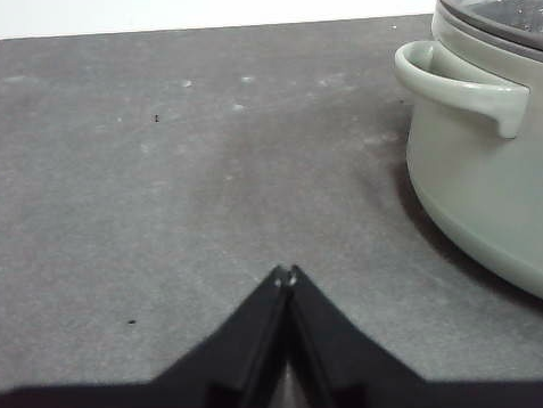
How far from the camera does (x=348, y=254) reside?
322 mm

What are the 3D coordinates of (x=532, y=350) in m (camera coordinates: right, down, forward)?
(0.129, 0.073, 0.258)

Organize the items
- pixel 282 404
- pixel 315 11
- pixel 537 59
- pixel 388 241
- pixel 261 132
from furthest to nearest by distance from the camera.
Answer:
pixel 315 11, pixel 261 132, pixel 388 241, pixel 282 404, pixel 537 59

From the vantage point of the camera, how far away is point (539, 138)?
8.75 inches

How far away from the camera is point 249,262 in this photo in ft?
1.05

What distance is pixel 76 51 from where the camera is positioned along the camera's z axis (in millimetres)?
661

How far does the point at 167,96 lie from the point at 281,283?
0.45 meters

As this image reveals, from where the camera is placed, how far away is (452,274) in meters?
0.30

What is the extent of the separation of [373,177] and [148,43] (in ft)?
1.38

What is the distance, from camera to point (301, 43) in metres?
0.66

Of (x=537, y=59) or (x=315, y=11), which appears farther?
(x=315, y=11)

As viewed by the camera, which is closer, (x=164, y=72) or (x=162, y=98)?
(x=162, y=98)

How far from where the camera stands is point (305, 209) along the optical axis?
36.2cm

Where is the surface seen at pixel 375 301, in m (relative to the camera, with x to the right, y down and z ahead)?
(0.058, 0.054, 0.290)

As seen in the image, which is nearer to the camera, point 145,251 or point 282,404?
point 282,404

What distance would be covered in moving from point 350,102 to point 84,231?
28.3 cm

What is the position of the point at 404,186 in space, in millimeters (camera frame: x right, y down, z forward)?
(99, -13, 380)

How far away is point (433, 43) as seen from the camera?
0.27 meters

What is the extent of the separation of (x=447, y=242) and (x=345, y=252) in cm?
6.6

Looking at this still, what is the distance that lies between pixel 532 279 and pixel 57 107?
1.476 feet

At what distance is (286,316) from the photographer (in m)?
0.11

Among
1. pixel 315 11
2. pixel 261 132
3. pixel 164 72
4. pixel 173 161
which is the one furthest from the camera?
pixel 315 11

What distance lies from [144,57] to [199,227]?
14.18 inches
